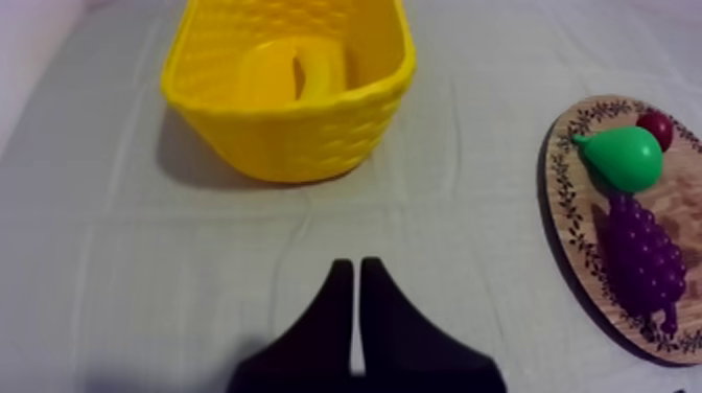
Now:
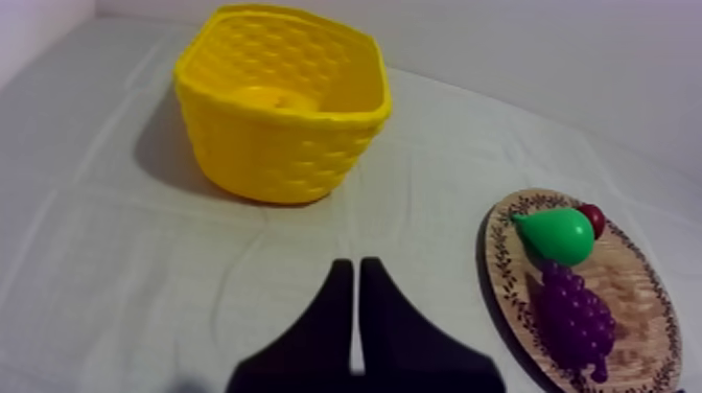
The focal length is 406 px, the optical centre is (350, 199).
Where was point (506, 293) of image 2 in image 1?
[571, 237]
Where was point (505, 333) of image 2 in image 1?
[572, 284]
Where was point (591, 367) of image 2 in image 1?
[662, 314]
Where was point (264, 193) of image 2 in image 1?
[299, 177]
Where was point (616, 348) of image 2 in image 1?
[689, 280]
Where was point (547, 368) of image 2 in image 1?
[616, 319]
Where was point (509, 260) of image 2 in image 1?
[573, 194]
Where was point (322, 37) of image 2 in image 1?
out of view
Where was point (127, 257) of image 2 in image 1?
[177, 281]
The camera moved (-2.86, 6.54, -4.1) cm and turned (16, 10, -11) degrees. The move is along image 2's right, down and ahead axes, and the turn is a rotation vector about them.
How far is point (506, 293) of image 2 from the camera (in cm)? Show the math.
In image 1: (571, 237)
Lens distortion: too large to triangulate
Depth by eye ≈ 36.7 cm
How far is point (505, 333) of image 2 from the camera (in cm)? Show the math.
In image 1: (572, 284)
Lens distortion: too large to triangulate
Depth by eye ≈ 34.1 cm
